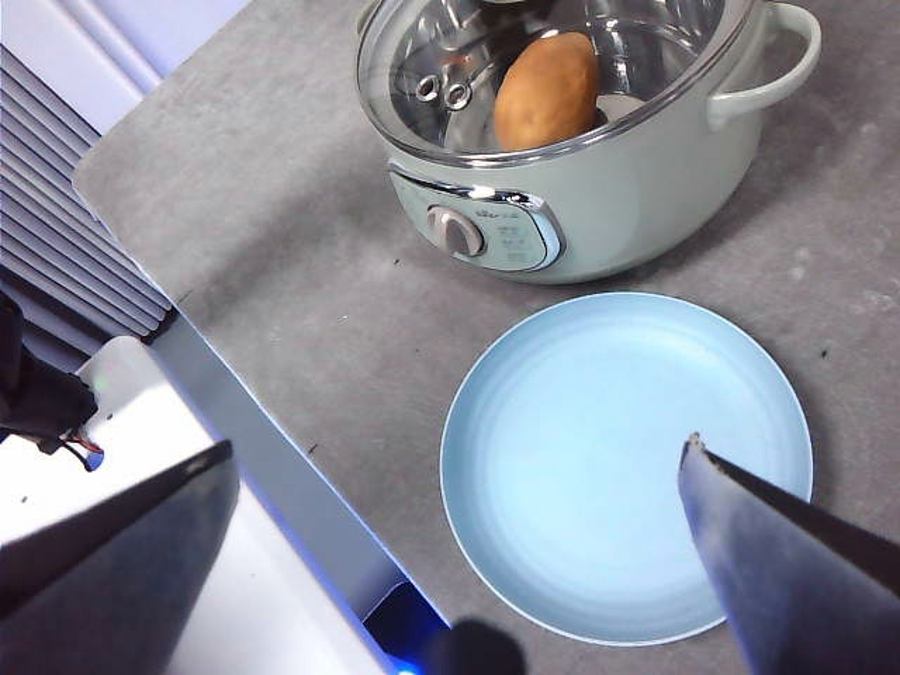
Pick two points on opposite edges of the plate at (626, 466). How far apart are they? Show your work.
Physical size ≈ 20.0 cm
Edge pixels: (514, 610), (722, 318)
Size in the image = √((722 − 514)² + (610 − 318)²) = 359 px
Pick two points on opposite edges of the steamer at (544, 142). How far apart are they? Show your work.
Physical size ≈ 22.2 cm
Edge pixels: (386, 142), (757, 142)
Size in the image = 757 − 386 = 371 px
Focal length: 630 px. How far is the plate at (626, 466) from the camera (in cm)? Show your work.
Distance from the camera = focal length × physical size / size in the image = 630 × 20.0 / 359 = 35.1 cm
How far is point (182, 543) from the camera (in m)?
0.11
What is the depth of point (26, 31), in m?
1.19
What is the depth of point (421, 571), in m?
0.38
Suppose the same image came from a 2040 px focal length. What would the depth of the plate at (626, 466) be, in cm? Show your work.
Distance from the camera = focal length × physical size / size in the image = 2040 × 20.0 / 359 = 113.6 cm
